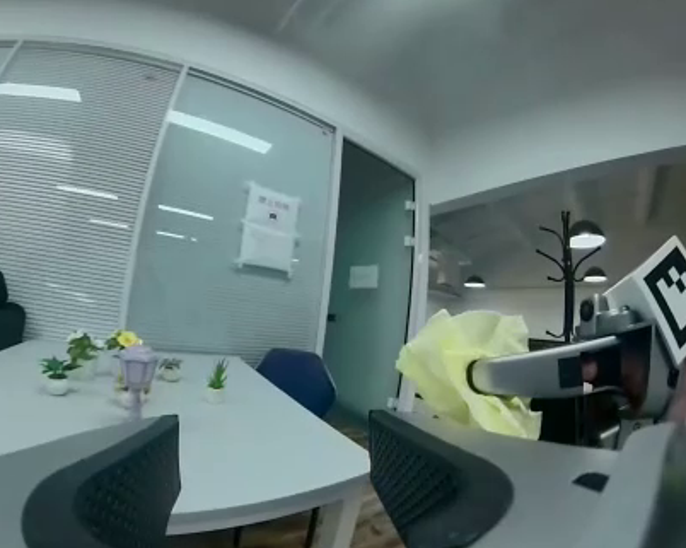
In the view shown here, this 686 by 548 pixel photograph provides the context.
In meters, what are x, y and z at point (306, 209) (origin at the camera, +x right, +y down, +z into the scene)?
(-0.228, -0.422, 1.629)

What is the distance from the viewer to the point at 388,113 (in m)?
2.309

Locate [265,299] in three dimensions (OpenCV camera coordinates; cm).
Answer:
(-43.7, 14.6, 140.2)

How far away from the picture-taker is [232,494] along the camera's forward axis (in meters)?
0.280

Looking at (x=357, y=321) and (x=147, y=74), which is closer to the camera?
(x=147, y=74)

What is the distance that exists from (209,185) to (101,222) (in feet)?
1.953

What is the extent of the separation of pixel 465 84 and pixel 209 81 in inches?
92.32

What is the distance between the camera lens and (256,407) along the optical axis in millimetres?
639

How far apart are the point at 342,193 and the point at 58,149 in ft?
7.969

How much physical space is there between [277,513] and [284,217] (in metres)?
1.433

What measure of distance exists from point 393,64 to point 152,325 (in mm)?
2809

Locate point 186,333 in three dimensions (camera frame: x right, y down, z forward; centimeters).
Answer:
(-77.2, 30.2, 110.4)

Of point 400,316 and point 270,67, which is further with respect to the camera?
point 400,316

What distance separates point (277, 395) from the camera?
0.775 m

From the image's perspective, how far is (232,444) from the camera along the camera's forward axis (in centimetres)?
41.7

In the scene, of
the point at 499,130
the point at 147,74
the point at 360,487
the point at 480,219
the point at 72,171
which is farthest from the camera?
the point at 480,219

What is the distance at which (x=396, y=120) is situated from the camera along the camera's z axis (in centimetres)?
237.9

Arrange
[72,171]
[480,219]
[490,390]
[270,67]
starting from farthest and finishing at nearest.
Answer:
[480,219] → [270,67] → [72,171] → [490,390]

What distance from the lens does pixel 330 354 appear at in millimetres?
2679

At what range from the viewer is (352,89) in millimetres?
2046

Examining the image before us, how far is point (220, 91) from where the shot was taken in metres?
1.306

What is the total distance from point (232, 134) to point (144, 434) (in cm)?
167.1
